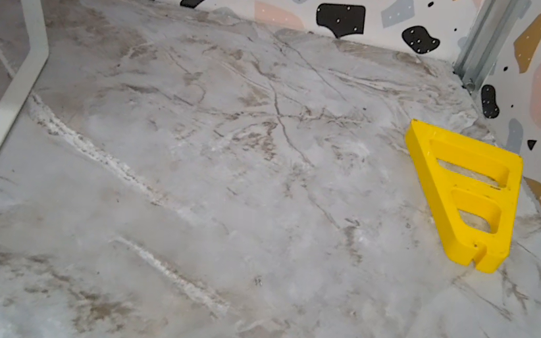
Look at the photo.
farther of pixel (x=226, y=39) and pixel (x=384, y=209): Pixel (x=226, y=39).
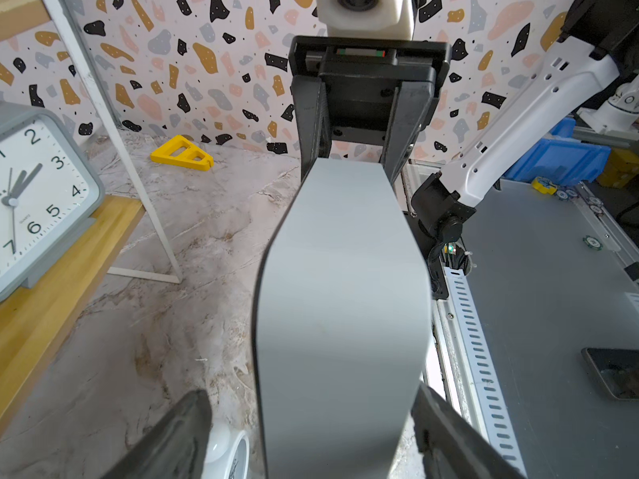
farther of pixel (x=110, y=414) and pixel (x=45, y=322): Pixel (x=110, y=414).
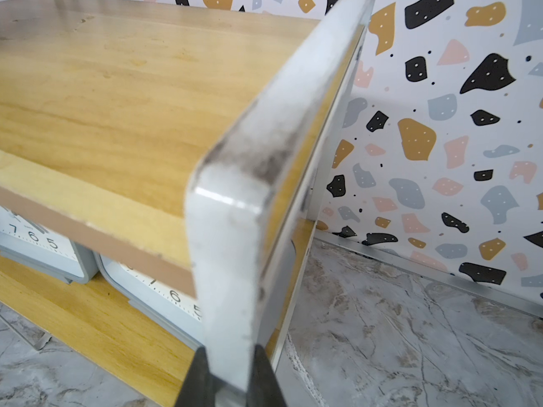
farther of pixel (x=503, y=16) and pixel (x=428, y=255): Pixel (x=428, y=255).
